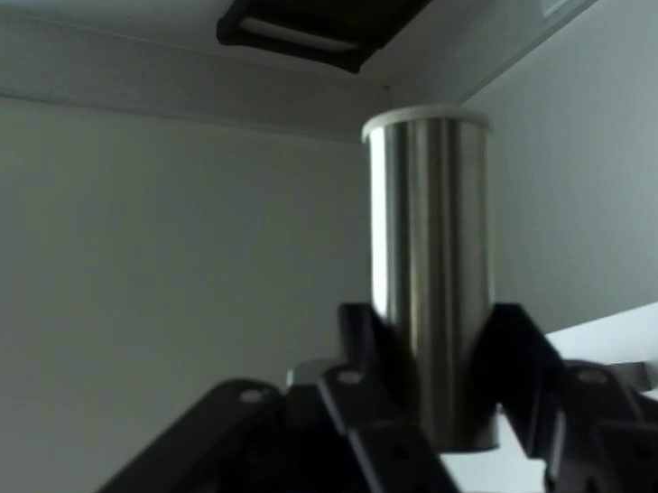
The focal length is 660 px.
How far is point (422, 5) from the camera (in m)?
0.827
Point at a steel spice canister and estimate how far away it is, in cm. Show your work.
Location: (429, 204)
Edges: (371, 280), (491, 278)
Span in the image = sqrt((491 - 371)**2 + (280 - 278)**2) = 120 px
True span ~ 2.8 cm
Depth = focal length * true span / span in the image = 660 * 2.8 / 120 = 15.4 cm
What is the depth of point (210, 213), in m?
0.872
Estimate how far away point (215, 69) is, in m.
0.908
